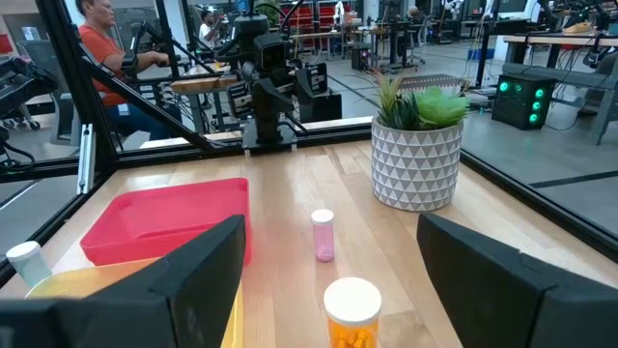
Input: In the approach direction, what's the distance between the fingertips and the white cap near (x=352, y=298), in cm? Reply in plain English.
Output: The axial distance from the jaws to the white cap near (x=352, y=298) is 10.0 centimetres.
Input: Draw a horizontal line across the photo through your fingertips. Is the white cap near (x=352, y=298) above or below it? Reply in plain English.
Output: The white cap near (x=352, y=298) appears below the fingertips in the photo.
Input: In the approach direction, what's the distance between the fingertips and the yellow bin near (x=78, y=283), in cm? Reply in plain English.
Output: The axial distance from the jaws to the yellow bin near (x=78, y=283) is 14.4 centimetres.
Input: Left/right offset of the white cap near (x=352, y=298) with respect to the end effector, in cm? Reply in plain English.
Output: Seen from the wrist camera, the white cap near (x=352, y=298) is offset from the fingertips by 2.5 centimetres right.
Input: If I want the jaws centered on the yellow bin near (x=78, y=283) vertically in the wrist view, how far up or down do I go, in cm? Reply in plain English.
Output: For the arm to point straight at the yellow bin near (x=78, y=283), its up/down shift in the gripper's own frame is 14.9 centimetres down.
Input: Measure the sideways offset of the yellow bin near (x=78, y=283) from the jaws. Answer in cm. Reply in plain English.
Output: I need to move sideways to line up with the yellow bin near (x=78, y=283), and the move is 23.2 centimetres left.
